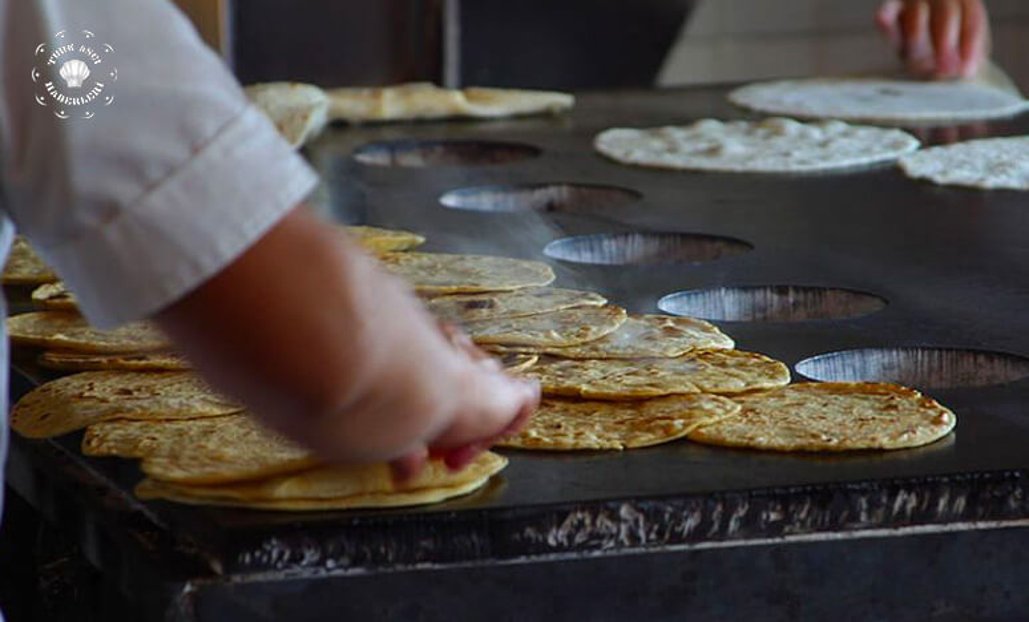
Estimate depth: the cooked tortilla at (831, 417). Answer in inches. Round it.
52 in

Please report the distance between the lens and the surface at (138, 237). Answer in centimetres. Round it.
98 cm

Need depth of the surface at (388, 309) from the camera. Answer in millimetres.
1014 mm

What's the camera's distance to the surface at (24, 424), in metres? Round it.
1.37 m

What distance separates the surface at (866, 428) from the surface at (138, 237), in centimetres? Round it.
47 cm

